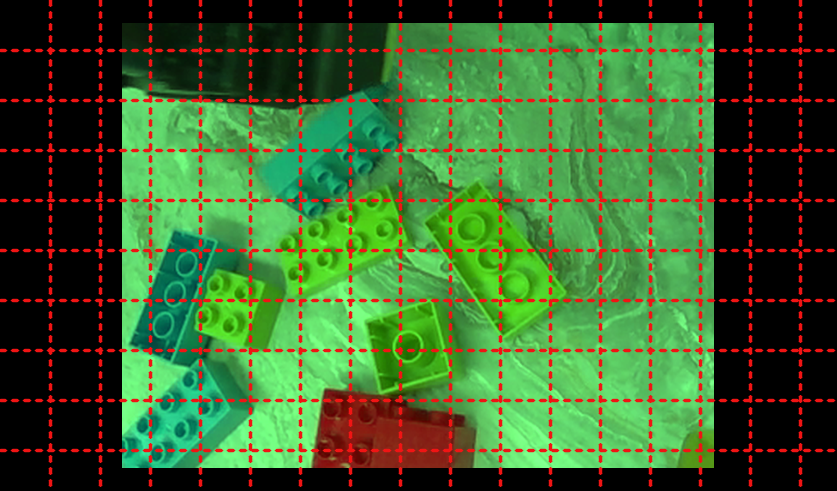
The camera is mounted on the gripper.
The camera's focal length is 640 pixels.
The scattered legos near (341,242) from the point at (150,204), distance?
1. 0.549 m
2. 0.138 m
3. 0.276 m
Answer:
2.
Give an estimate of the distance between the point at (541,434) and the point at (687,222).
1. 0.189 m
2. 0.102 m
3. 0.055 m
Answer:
2.
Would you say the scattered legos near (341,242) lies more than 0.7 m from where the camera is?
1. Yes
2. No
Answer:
2.
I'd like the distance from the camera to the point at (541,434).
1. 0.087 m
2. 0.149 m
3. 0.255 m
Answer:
3.
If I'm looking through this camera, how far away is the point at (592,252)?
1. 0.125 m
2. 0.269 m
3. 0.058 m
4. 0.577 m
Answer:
2.
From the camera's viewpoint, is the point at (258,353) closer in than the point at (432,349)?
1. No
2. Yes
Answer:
1.
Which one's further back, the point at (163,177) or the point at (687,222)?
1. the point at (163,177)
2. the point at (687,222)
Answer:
1.
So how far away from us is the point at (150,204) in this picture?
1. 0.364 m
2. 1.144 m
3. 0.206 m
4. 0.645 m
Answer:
1.
